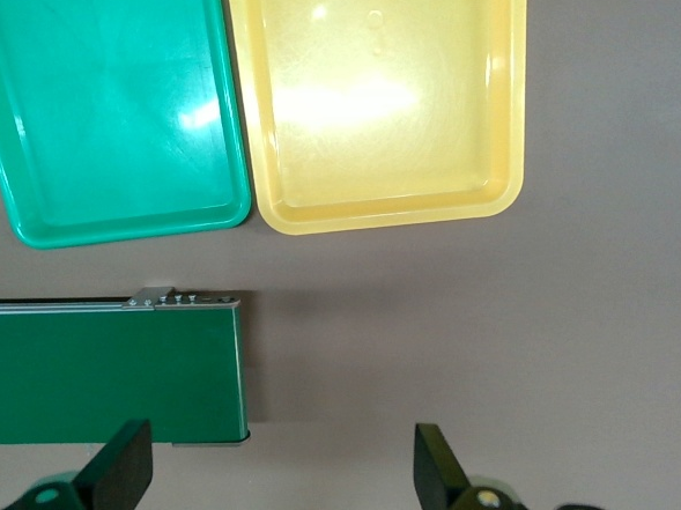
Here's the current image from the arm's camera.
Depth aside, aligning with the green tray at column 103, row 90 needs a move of 20.1 cm to the left and 20.7 cm up.
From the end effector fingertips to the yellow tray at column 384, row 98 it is 37.4 cm.
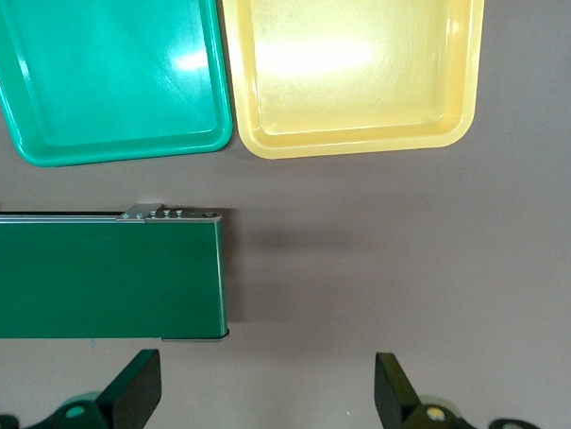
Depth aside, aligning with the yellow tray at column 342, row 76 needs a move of 6.7 cm to the right and 20.3 cm up.
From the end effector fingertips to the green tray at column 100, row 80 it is 40.0 cm.
